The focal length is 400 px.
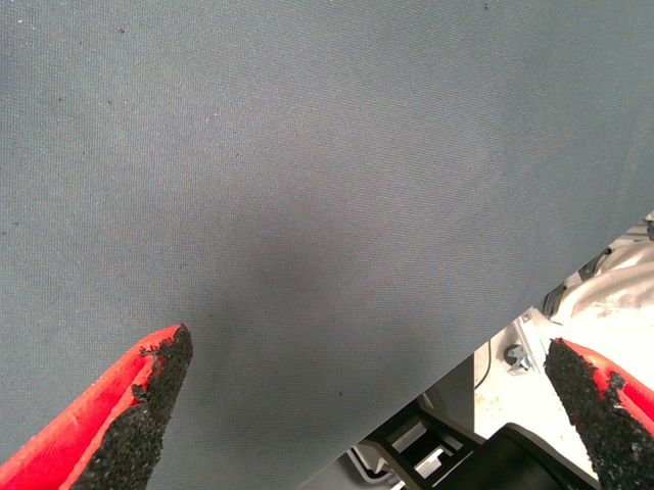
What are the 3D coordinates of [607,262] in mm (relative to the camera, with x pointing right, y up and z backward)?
(829, -42, -1192)

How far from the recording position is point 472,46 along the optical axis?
0.19 m

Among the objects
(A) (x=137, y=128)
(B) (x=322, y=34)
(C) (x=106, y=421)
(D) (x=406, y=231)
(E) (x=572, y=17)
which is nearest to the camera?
(C) (x=106, y=421)

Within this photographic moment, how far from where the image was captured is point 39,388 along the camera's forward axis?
0.478 feet

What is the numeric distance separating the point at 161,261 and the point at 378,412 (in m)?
0.12

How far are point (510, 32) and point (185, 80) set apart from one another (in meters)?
0.16

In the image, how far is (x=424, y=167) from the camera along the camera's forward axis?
0.19 m

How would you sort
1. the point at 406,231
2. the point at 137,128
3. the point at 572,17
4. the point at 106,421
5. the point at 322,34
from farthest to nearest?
the point at 572,17 → the point at 406,231 → the point at 322,34 → the point at 137,128 → the point at 106,421

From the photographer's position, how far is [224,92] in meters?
0.16

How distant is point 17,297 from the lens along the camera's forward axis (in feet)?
0.46

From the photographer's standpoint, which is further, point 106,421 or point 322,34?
point 322,34

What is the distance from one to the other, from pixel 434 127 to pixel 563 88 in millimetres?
86

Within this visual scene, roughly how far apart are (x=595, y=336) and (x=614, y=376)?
4.034 feet

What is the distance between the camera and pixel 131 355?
81 mm

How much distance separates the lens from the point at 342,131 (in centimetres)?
17.5

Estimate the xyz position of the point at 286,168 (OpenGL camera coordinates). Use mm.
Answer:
(-20, 34, -168)

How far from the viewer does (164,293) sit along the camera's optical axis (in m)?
0.16

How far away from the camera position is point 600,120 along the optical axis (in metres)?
0.23

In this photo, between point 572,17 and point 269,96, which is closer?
point 269,96

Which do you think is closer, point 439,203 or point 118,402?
point 118,402

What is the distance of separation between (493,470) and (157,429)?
462 millimetres

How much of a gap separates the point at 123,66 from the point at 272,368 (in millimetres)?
133

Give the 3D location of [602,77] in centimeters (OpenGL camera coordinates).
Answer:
(15.2, 9.8, -22.3)
